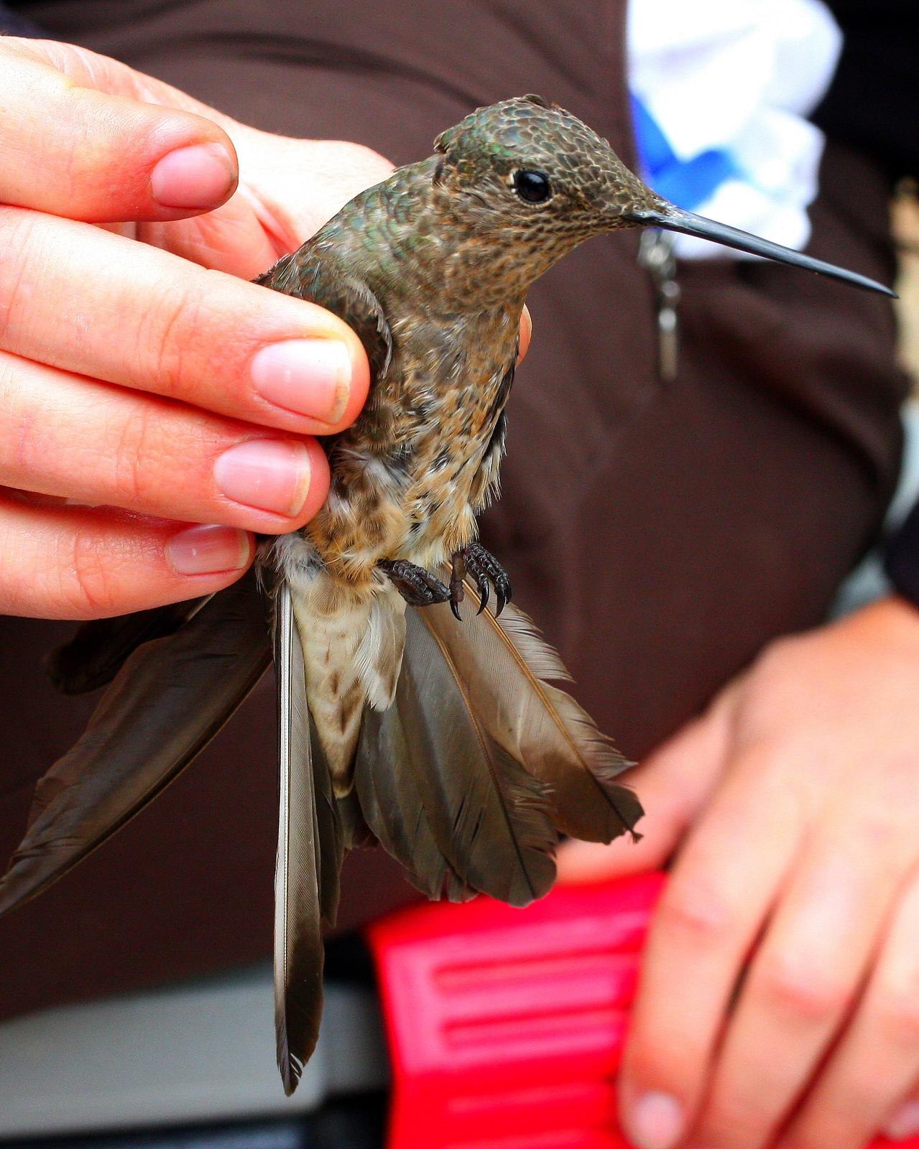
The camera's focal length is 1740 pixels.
- How far does the zipper slider extend at its longest? Answer in inches. No need to be exact.
= 1
- How much distance separates the camera from the zipper slider? Answer in inches. No need to be exact.
= 12
